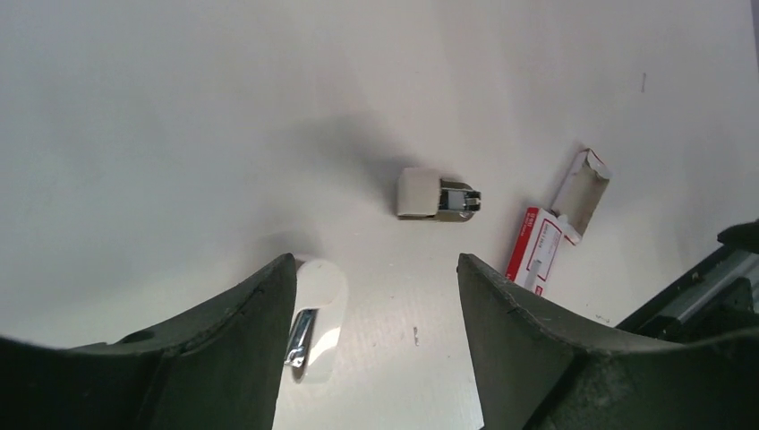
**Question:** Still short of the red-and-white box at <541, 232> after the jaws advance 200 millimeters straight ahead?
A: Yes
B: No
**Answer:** B: No

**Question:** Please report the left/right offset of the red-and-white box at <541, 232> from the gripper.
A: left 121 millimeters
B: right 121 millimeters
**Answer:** B: right 121 millimeters

